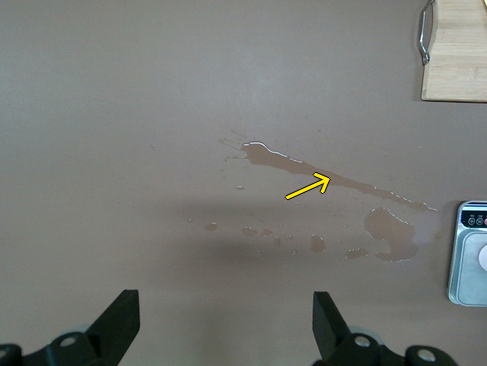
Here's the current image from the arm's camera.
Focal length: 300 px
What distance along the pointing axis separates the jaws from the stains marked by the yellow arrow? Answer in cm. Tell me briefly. About 39.2 centimetres along the axis.
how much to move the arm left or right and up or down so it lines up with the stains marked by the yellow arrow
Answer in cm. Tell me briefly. I'd say 16.2 centimetres to the right and 4.1 centimetres up.
